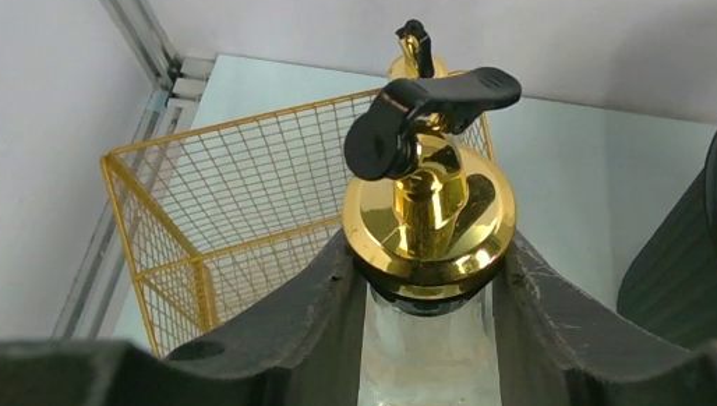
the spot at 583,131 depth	66.6 centimeters
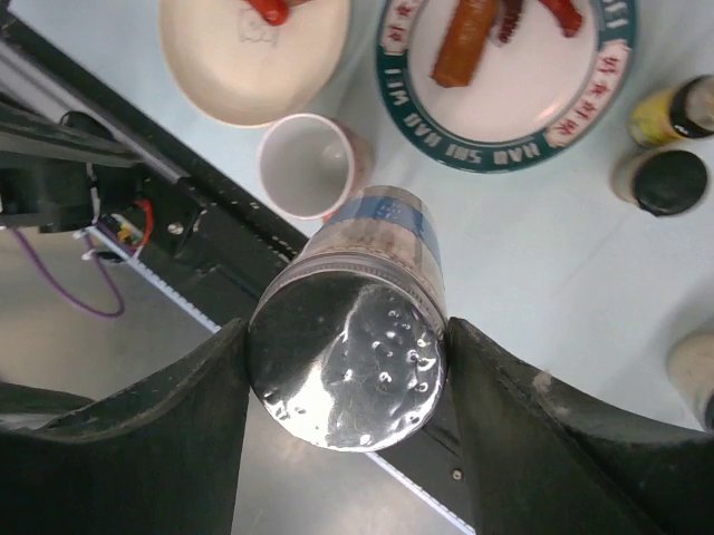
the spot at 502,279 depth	44.1 centimeters
